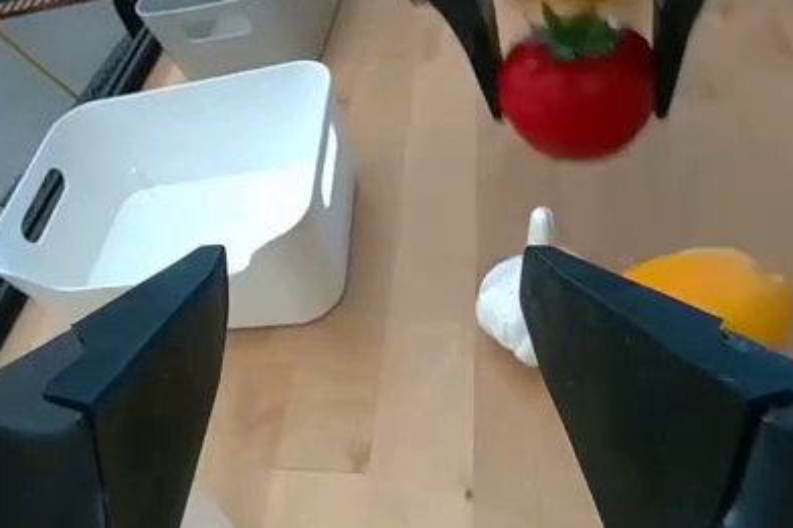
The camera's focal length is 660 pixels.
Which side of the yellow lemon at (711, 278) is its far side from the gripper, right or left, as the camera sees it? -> right
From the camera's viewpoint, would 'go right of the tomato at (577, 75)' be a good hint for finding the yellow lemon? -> yes
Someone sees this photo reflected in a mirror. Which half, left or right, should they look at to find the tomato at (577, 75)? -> left
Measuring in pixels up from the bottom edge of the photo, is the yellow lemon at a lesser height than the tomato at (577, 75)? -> yes
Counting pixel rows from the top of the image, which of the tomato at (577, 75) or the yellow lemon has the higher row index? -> the yellow lemon
